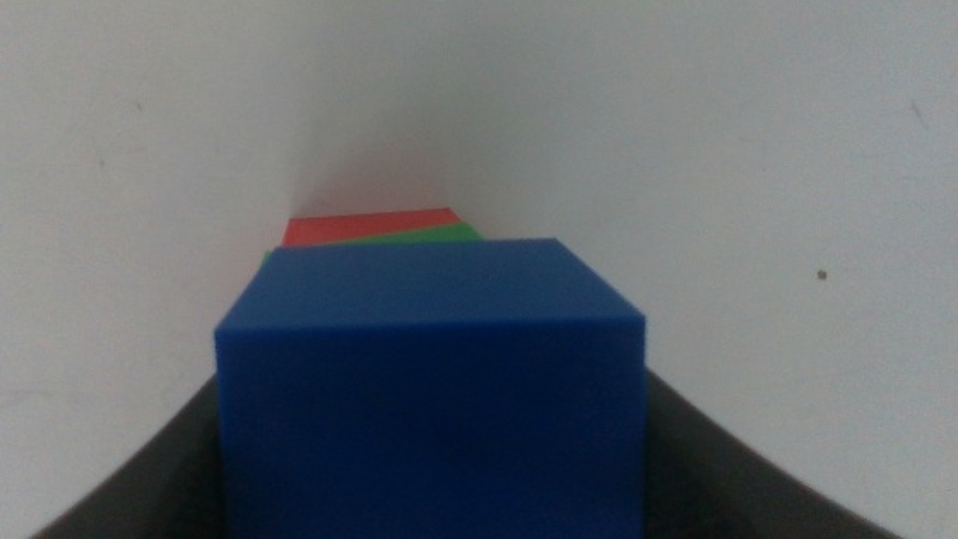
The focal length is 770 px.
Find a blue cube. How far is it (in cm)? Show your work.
Position in the image: (431, 385)
Opposite edges: (218, 389), (645, 389)
Apparent span = 645 - 218 = 427 px
Actual span: about 5.5 cm
Distance from the camera = focal length * actual span / apparent span = 770 * 5.5 / 427 = 9.9 cm
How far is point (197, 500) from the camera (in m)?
0.090
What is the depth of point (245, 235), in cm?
23.4
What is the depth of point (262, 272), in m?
0.122
